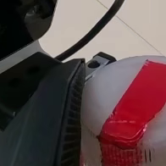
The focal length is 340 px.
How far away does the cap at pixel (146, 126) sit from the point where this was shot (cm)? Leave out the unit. 8.1
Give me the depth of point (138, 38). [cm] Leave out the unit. 50.9
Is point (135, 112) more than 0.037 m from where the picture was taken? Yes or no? Yes.
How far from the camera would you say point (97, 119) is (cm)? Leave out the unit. 8.7
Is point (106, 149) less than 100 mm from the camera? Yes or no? Yes.
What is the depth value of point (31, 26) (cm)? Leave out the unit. 13.5
